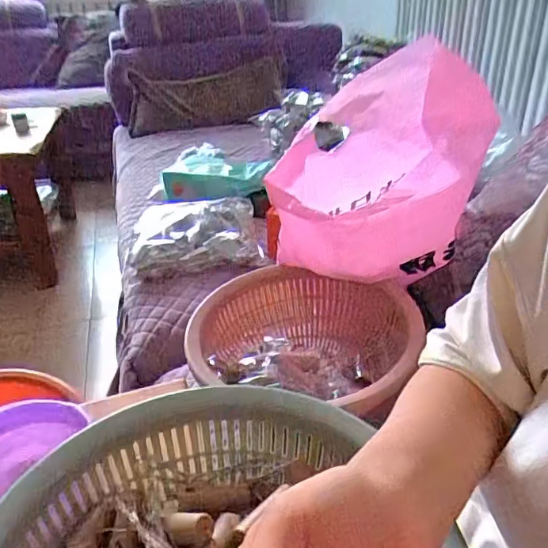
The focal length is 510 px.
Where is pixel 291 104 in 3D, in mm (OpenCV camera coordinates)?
(47, -473, 1414)

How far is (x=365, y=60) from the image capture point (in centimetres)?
158.6

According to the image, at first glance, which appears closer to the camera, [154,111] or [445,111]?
[445,111]

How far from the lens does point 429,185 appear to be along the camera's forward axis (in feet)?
1.810

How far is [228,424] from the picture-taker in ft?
1.322

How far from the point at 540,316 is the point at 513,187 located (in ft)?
1.883

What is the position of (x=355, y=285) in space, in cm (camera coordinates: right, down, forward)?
(11.4, 1.6, 71.5)

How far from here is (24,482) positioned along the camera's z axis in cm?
33.4

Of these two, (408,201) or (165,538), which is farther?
(408,201)

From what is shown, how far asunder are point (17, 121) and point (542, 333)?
1.869 metres

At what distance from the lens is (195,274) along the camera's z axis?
94.7 centimetres

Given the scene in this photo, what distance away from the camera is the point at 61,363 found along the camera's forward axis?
1904mm

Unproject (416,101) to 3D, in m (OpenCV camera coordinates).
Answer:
(0.195, -0.236, 0.695)

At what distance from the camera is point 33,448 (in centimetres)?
45.7

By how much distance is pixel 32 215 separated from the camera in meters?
1.855

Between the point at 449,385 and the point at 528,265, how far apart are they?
0.092 m

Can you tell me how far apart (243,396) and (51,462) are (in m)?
0.144

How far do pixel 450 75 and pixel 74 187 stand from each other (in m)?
1.838

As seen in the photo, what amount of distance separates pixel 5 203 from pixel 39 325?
45.3cm

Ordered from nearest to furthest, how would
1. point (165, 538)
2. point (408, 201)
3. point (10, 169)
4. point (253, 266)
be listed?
point (165, 538) < point (408, 201) < point (253, 266) < point (10, 169)

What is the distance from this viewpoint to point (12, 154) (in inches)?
65.81

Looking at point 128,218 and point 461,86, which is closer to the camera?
point 461,86

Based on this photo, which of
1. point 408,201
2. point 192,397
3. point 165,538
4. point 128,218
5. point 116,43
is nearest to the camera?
point 165,538
